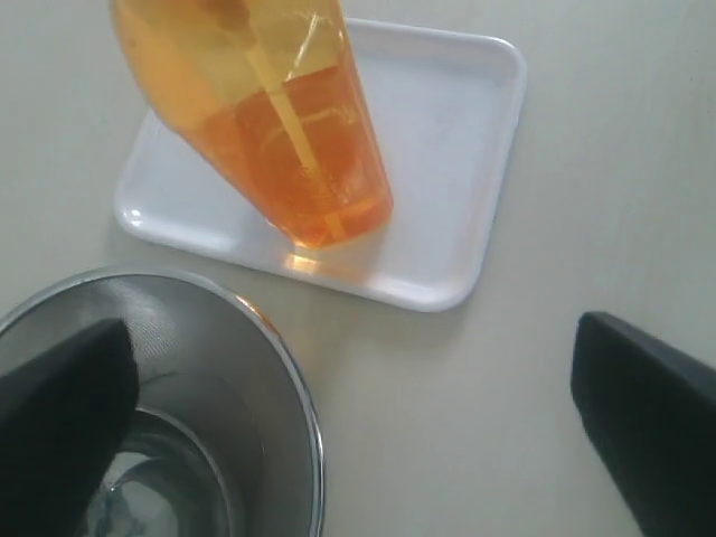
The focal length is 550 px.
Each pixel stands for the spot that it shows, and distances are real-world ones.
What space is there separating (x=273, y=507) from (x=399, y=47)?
310 mm

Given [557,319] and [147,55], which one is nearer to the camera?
[147,55]

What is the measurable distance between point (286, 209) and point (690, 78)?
27.4 centimetres

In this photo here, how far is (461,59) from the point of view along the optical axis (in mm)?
387

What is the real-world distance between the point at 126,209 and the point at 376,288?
19.4cm

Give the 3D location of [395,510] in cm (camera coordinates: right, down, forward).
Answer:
(2.2, 14.8, 30.8)

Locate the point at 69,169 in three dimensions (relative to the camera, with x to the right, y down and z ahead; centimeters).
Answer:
(-21.9, -5.7, 42.5)

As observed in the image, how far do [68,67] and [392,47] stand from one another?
26.9 cm

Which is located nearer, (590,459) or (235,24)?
(235,24)

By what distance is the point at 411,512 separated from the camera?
1.004 ft

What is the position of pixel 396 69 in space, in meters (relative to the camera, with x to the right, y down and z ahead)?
(0.029, -0.124, 0.395)

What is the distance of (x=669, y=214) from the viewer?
1.083ft

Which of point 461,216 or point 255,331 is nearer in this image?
point 255,331

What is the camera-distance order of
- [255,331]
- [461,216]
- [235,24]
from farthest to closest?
1. [461,216]
2. [255,331]
3. [235,24]

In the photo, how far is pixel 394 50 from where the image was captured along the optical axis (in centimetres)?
39.9

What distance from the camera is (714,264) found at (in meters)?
0.317

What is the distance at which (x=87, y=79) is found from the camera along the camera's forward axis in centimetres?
45.0

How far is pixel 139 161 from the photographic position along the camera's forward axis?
414mm

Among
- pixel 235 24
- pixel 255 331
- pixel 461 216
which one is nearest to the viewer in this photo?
pixel 235 24

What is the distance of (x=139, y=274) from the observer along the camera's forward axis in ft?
1.009

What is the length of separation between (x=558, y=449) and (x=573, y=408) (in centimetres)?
2.3

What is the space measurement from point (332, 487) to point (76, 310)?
0.577 feet

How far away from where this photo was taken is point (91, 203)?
16.20 inches
